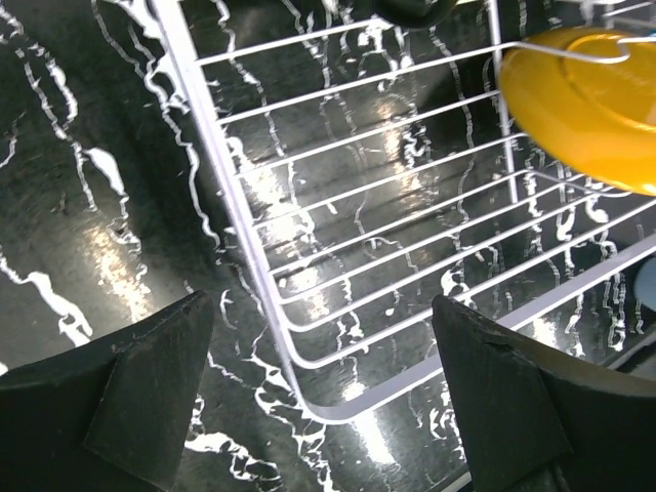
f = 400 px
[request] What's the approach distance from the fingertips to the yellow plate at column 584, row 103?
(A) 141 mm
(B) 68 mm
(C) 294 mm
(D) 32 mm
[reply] (A) 141 mm
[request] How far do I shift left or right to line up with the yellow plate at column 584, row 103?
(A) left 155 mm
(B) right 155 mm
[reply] (B) right 155 mm
